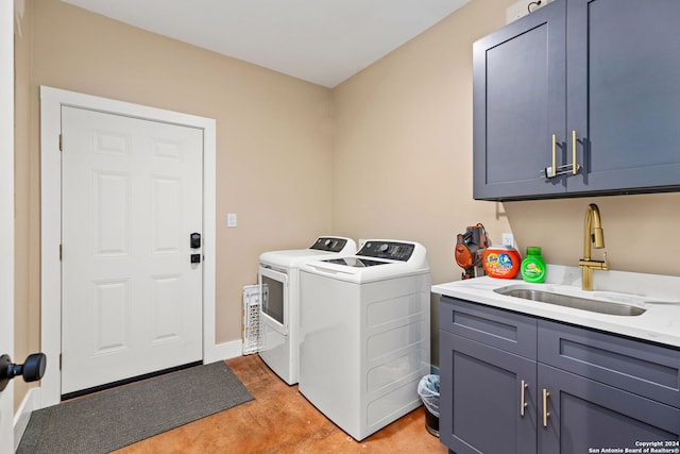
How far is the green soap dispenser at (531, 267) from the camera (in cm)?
177.8
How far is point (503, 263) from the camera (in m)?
1.899
